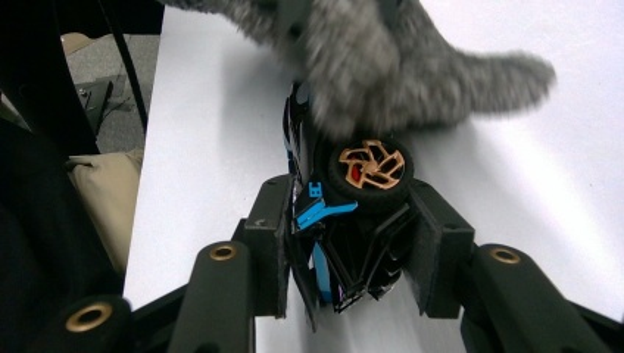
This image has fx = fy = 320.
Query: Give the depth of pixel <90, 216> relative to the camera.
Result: ~26.4 centimetres
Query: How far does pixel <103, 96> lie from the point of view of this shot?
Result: ~121.2 centimetres
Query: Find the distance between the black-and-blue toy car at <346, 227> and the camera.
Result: ~7.5 centimetres
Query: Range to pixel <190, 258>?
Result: ~13.8 centimetres
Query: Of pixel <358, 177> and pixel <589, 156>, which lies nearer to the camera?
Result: pixel <358, 177>
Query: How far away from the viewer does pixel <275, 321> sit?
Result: ~12.2 centimetres
